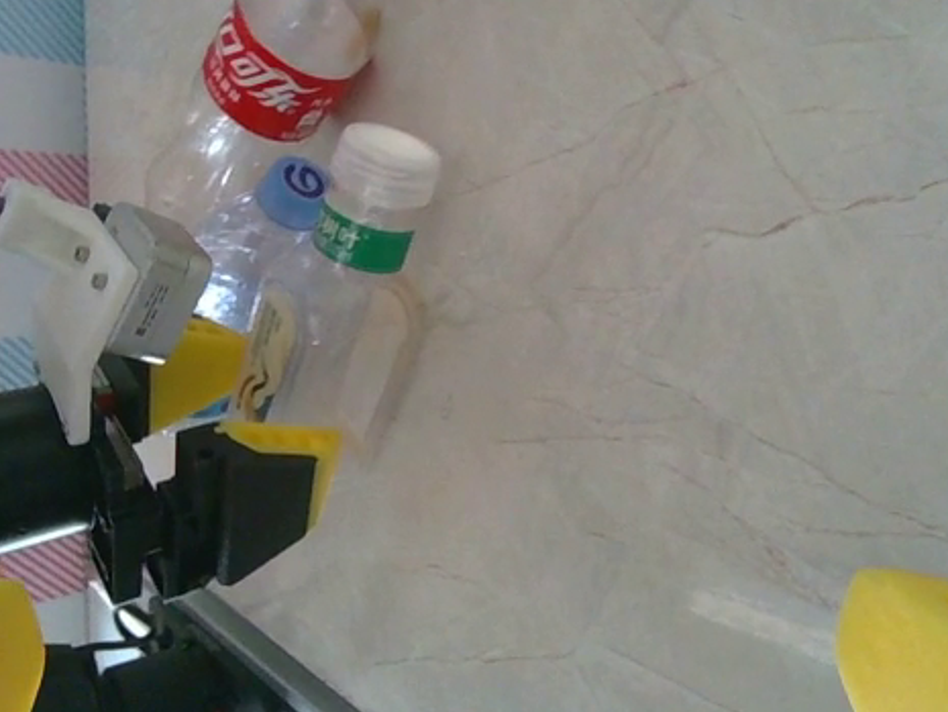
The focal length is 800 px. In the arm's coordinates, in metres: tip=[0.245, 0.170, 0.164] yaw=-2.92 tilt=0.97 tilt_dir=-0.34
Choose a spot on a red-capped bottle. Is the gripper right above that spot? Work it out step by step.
Red-capped bottle: at (298, 31)
Going straight down, the gripper lands at: (936, 456)
Error right in the picture ≈ -0.217 m
Error up in the picture ≈ 0.152 m
Picture right, in the arm's axes = (cos(yaw), sin(yaw)) = (cos(-2.92), sin(-2.92)) = (-0.976, -0.220)
Picture up, in the arm's axes = (-sin(yaw), cos(yaw)) = (0.220, -0.976)
Move = error right × picture right + error up × picture up = -0.217 × (-0.976, -0.220) + 0.152 × (0.220, -0.976) = (0.245, -0.101) m
New position = tip + move = (0.245, 0.170) + (0.245, -0.101) = (0.490, 0.069) m
Distance to move = √(0.245² + (-0.101)²) = 0.265 m
Lined up (within 0.02 m)? 0.265 ≥ 0.02, so no
